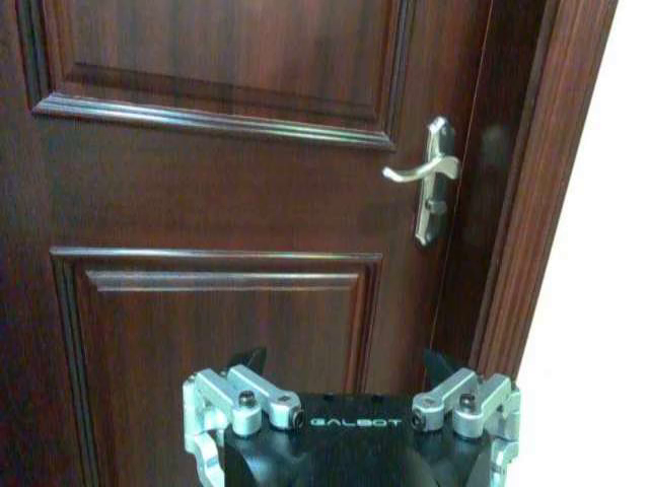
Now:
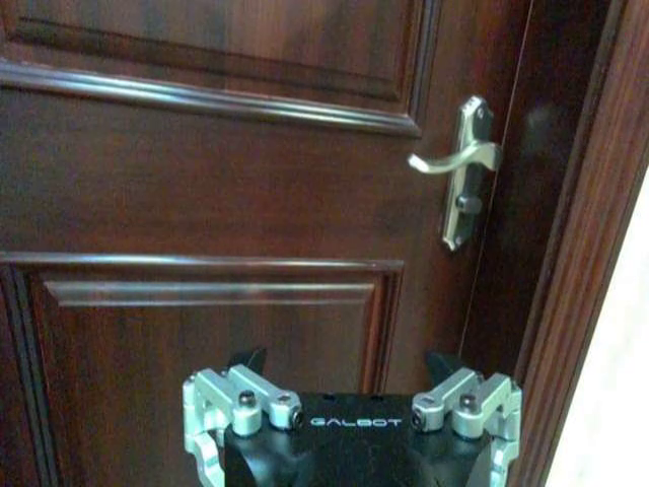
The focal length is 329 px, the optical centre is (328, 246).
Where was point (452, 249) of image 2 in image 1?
[423, 243]
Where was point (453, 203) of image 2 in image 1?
[423, 206]
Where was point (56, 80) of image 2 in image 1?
[100, 110]
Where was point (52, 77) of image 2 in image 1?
[97, 107]
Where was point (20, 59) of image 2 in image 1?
[73, 93]
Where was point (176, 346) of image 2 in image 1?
[192, 326]
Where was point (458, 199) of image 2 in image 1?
[427, 202]
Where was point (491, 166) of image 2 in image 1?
[452, 175]
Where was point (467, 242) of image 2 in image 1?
[437, 238]
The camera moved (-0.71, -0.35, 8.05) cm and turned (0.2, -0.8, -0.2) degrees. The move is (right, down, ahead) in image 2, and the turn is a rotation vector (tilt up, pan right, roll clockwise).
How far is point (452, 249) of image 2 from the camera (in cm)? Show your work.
In image 1: (423, 243)
Lens distortion: small
Corrected for the turn = (423, 243) rotated by (-0.2, 0.8, 0.2) degrees = (428, 244)
Shift in x = 428 - 452 = -24 px
Pixels from centre = 428 - 328 = 100 px
Depth = (focal length * move right - pixels from centre * move ahead) / shift = (329 * (-0.71) - 100 * 8.05) / (-24) = (-233.59 - 805) / (-24) = -1038.59 / (-24) = 43.3 cm
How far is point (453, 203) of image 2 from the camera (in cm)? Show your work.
In image 1: (423, 206)
Lens distortion: small, but non-square pixels can throw off triangulation
Estimated depth ~ 41.7 cm
